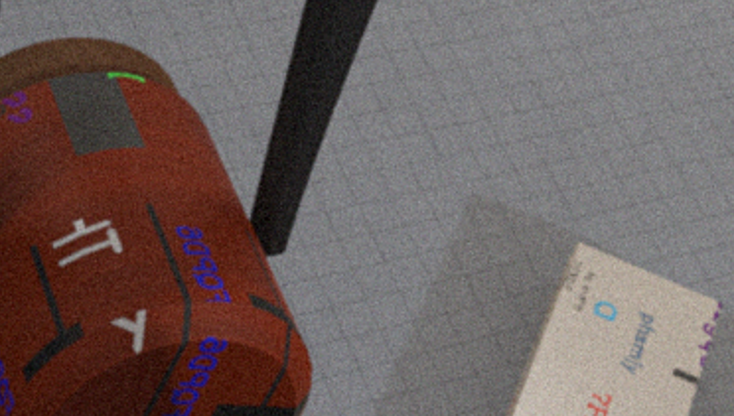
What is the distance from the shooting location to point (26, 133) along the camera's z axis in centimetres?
45.8

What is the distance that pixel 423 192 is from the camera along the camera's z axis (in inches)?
31.14

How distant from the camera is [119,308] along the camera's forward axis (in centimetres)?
41.7

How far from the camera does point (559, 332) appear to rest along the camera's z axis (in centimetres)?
72.0

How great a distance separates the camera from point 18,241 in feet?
1.44
